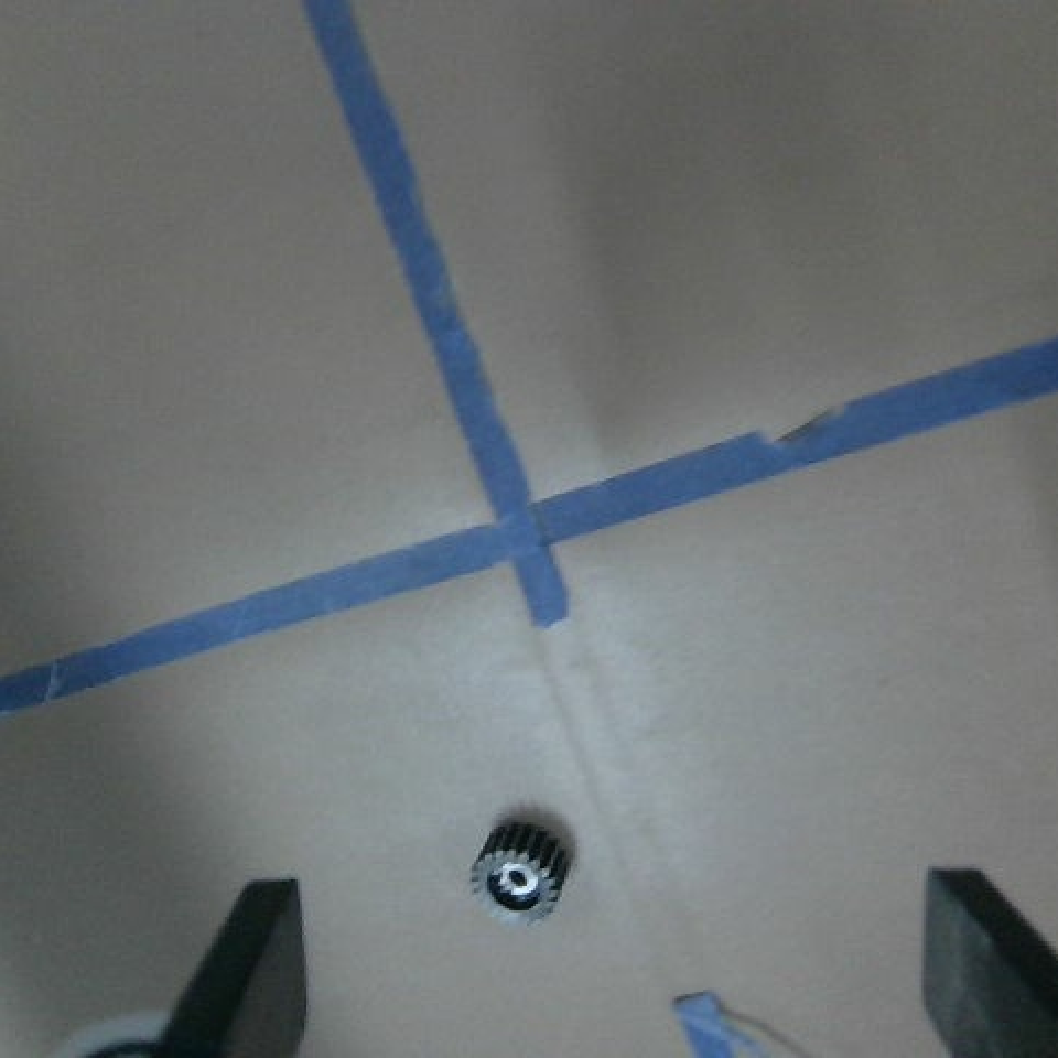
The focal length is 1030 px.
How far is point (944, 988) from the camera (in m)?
0.139
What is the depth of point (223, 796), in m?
0.277
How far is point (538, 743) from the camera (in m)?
0.247
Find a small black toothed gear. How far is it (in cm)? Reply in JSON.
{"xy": [519, 869], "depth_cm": 25.4}
